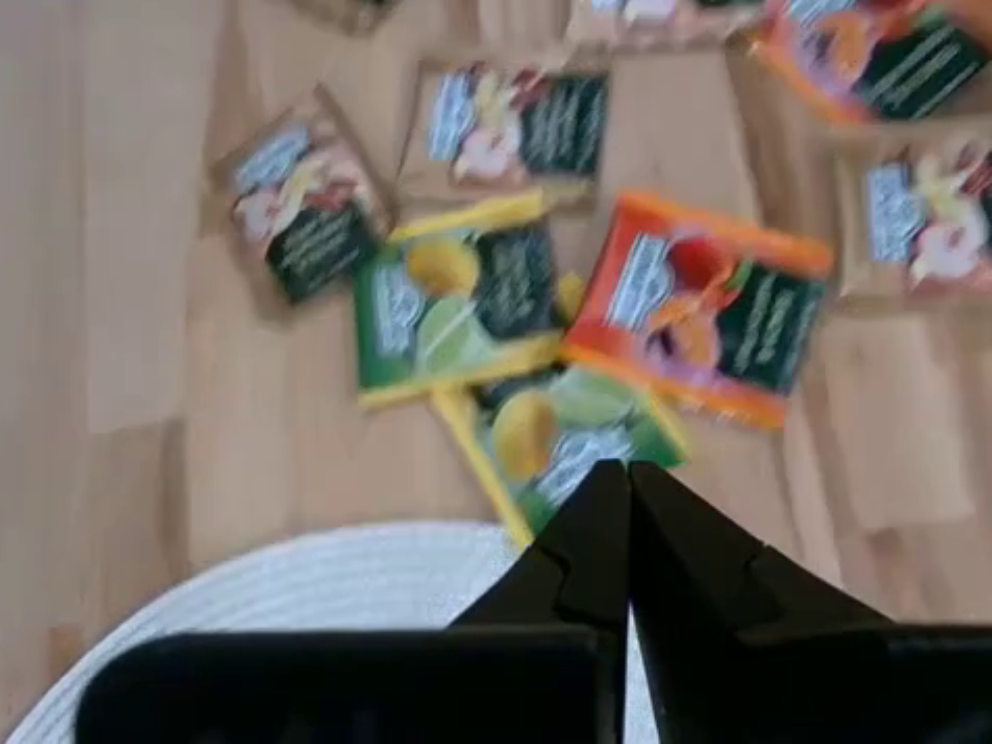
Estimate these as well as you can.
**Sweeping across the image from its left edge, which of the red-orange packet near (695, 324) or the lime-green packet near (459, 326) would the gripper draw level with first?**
the lime-green packet

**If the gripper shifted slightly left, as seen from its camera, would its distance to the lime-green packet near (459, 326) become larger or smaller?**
smaller

